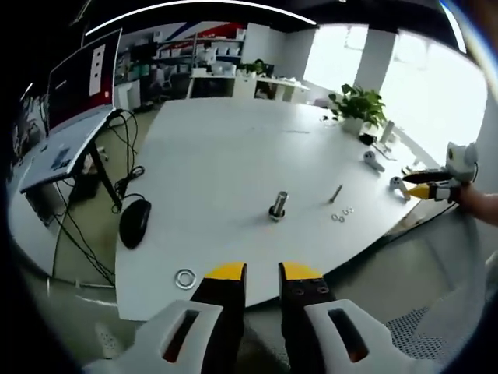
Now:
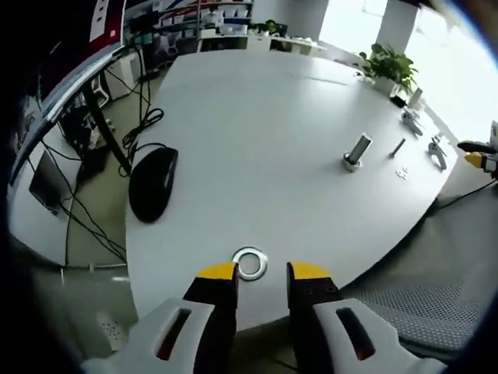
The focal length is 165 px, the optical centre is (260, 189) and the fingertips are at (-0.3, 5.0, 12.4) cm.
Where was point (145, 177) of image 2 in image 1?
[130, 220]
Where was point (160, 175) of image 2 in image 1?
[138, 220]
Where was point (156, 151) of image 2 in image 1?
[137, 202]
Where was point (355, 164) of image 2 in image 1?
[279, 216]
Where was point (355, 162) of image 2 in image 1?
[279, 214]
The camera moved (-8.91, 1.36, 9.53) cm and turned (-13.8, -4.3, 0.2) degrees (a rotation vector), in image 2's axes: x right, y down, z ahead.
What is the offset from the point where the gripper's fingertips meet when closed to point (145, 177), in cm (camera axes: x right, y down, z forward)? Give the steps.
Match in image 1: (130, 220)
Lens distortion: too large to triangulate
Depth: about 16.3 cm
Right of the camera: about -13.8 cm
Down from the camera: about -1.5 cm
Offset = (right, down, depth) - fingertips = (-13.8, -1.5, 16.3) - (-0.3, 5.0, 12.4) = (-13.5, -6.5, 3.9) cm
If I closed now, would that point be between the fingertips? no
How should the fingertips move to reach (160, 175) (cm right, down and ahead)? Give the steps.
Match in image 1: (138, 220)
Lens distortion: too large to triangulate
Depth: about 17.3 cm
Right of the camera: about -12.1 cm
Down from the camera: about -1.7 cm
Offset = (right, down, depth) - fingertips = (-12.1, -1.7, 17.3) - (-0.3, 5.0, 12.4) = (-11.8, -6.7, 4.9) cm
If I closed now, would that point be between the fingertips? no
